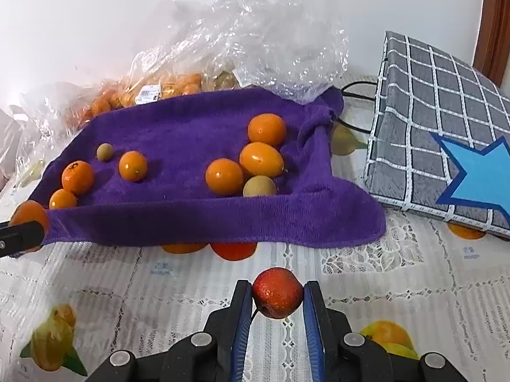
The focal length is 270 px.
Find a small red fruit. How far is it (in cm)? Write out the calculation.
Location: (277, 293)
Endpoints: (261, 272), (291, 313)
Size in pixels = √((291 − 261)² + (313 − 272)²) = 51 px
Physical size ≈ 2.2 cm
Depth = focal length × physical size / size in pixels = 270 × 2.2 / 51 = 11.6 cm
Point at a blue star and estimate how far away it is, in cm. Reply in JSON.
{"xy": [468, 151], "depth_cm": 22.8}
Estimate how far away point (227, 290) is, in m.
0.176
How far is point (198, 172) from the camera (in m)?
0.254
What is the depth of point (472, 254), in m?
0.173
